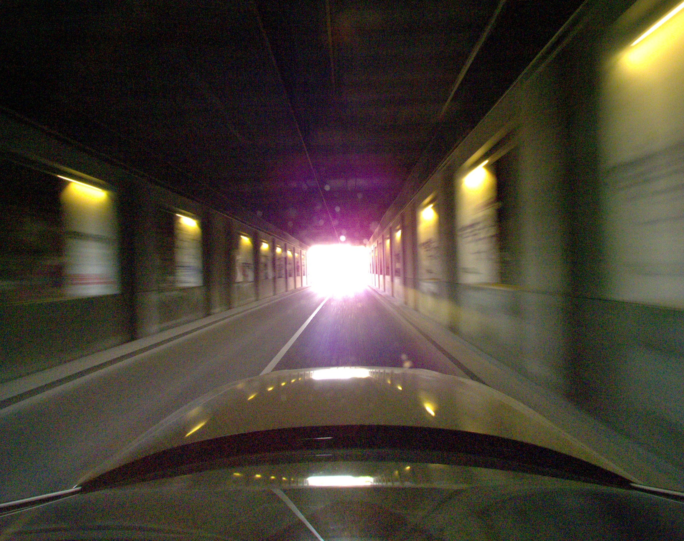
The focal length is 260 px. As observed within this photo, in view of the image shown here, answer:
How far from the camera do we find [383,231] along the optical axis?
17308mm

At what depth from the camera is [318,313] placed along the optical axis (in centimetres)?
929

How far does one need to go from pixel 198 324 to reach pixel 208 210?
4.00 m

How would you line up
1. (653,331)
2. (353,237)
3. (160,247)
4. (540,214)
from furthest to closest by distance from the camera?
(353,237), (160,247), (540,214), (653,331)

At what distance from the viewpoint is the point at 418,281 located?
27.4ft

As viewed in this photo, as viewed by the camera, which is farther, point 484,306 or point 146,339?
point 146,339

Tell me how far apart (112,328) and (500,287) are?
24.6 ft

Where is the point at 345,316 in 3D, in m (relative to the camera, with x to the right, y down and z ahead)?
(-0.04, 1.57, 8.69)

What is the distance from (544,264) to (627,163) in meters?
1.34

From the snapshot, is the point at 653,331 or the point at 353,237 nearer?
the point at 653,331

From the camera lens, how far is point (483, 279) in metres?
5.20

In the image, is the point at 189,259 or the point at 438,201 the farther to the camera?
the point at 189,259

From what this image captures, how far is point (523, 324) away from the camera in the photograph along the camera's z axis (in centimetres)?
331

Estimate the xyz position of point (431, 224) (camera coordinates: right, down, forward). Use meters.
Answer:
(2.74, -1.43, 8.32)

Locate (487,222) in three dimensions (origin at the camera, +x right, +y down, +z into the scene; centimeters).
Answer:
(286, -93, 522)

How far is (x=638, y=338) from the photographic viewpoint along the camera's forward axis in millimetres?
2005

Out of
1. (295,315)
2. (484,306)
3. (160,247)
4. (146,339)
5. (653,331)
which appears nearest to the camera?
(653,331)

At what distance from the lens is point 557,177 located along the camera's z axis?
2.85m

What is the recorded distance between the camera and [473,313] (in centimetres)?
465

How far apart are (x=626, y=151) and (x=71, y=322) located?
7.81m

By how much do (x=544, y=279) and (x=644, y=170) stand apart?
1413 mm

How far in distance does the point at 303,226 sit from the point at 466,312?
15.6 m

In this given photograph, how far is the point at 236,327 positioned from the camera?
7.30 meters
